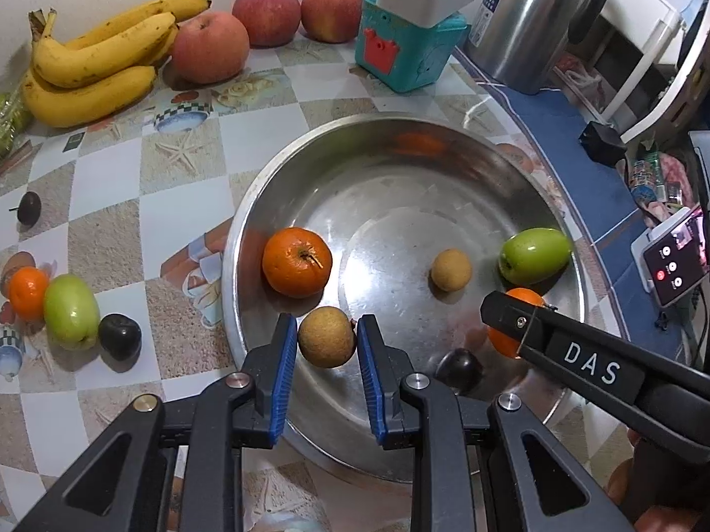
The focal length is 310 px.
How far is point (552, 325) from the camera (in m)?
0.072
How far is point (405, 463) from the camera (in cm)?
11.8
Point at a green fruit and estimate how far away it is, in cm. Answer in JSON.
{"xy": [533, 253], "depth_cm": 16.0}
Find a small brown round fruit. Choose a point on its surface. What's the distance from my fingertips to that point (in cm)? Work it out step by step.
Where the fingertips would meet: at (322, 321), depth ≈ 13.1 cm
Small brown round fruit: at (327, 342), depth ≈ 11.2 cm
Forward = object depth - fingertip depth = 11.2 - 13.1 = -1.9 cm
Right of the fingertips ≈ 0.2 cm
Down from the fingertips ≈ 0.3 cm
Straight-line distance = sqrt(forward^2 + right^2 + down^2) = sqrt((-1.9)^2 + 0.2^2 + 0.3^2) = 1.9 cm
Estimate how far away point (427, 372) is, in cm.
15.6
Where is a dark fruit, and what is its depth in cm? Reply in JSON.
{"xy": [118, 332], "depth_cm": 13.1}
